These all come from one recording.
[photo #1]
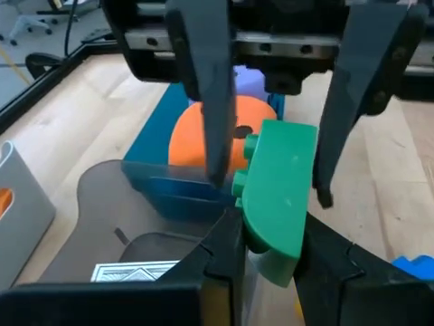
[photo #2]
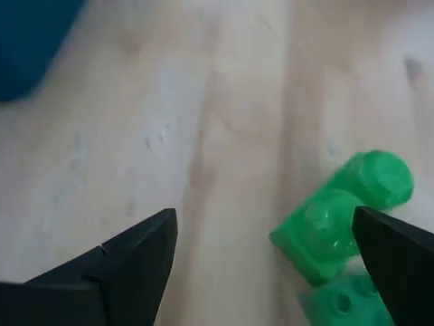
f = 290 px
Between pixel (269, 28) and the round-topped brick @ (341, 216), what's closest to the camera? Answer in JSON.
{"value": "round-topped brick @ (341, 216)"}
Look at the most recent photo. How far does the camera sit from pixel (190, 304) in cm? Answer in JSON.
{"value_cm": 12.3}
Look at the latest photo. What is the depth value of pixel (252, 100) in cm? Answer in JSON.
{"value_cm": 17.5}
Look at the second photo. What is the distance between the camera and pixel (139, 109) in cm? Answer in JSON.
{"value_cm": 16.3}
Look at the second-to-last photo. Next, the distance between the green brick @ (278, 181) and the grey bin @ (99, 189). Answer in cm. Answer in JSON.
{"value_cm": 17.5}
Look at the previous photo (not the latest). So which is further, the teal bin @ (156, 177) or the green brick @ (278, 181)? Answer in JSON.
{"value": "teal bin"}
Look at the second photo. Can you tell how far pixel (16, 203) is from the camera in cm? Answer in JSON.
{"value_cm": 13.4}
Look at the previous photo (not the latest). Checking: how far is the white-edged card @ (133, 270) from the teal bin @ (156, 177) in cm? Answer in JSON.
{"value_cm": 6.5}
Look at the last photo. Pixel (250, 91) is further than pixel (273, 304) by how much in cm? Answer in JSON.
{"value_cm": 5.2}
